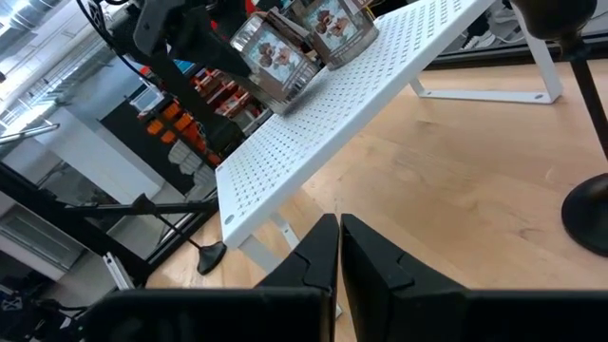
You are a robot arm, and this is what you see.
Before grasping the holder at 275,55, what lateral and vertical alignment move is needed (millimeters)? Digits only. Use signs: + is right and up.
-43, 58
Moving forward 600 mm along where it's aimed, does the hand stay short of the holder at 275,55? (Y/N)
N
